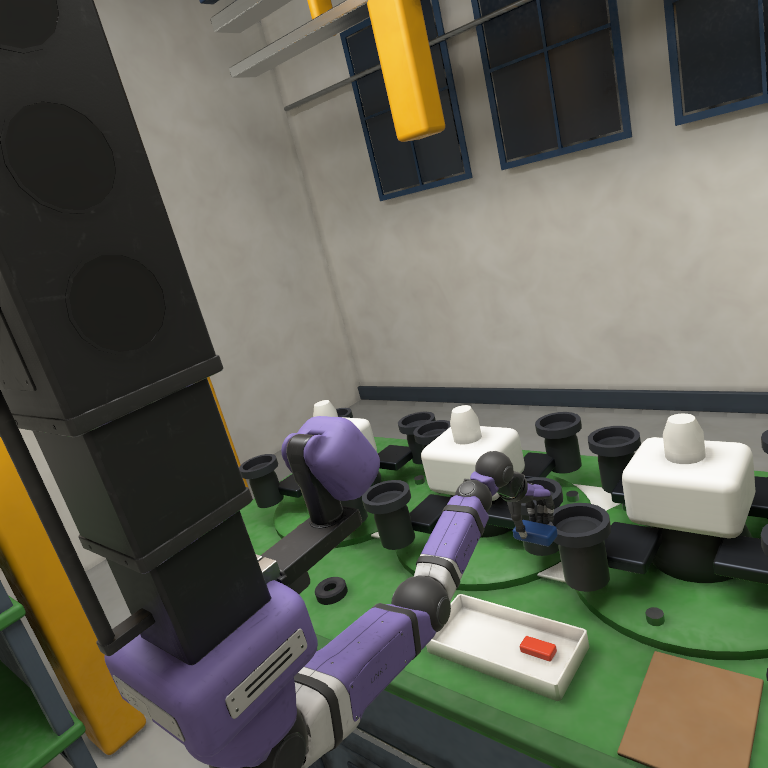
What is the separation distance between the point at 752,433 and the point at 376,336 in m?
3.36

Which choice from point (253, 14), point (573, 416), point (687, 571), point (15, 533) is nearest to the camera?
point (687, 571)

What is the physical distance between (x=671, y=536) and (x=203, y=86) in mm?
4985

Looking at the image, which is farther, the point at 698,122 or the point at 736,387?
the point at 736,387

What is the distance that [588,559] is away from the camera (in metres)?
1.42

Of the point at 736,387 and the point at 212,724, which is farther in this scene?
the point at 736,387

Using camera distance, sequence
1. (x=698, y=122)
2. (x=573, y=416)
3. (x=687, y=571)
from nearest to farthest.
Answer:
(x=687, y=571) → (x=573, y=416) → (x=698, y=122)

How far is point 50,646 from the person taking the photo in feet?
7.88

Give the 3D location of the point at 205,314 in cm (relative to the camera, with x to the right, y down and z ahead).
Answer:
(-148.8, -57.9, 496.1)

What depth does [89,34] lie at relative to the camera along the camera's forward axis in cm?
48.5

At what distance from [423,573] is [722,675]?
0.72m

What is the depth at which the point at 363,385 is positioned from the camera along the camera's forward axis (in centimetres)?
637.0

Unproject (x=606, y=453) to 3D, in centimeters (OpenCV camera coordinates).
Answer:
(65.5, 20.5, 175.2)

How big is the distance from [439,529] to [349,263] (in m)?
4.96

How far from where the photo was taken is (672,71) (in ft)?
11.61

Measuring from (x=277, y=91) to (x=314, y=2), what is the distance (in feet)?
8.34

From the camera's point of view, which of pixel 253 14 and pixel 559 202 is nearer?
pixel 253 14

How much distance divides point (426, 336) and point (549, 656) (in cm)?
433.6

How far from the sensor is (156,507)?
54.4 cm

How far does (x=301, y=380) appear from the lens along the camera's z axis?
18.914 feet

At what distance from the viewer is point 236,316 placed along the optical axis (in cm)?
519.3

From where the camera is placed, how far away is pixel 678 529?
56.51 inches

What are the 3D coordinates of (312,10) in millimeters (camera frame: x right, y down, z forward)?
(-380, -1983, 3160)
